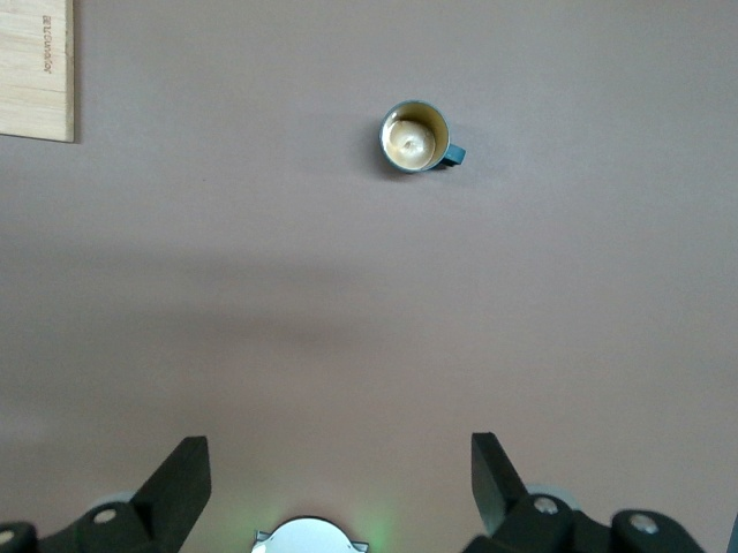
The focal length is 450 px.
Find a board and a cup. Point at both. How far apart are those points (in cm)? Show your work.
Board: at (37, 28), depth ≈ 57.5 cm
Cup: at (413, 135), depth ≈ 60.1 cm
Difference across the image ≈ 50.7 cm
Depth difference = 60.1 - 57.5 = 2.6 cm
Total distance = √(difference across the image² + depth difference²) = √(50.7² + 2.6²) = 50.8 cm
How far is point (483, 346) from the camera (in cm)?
66.5
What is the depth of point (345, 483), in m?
0.71
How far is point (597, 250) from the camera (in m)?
0.64
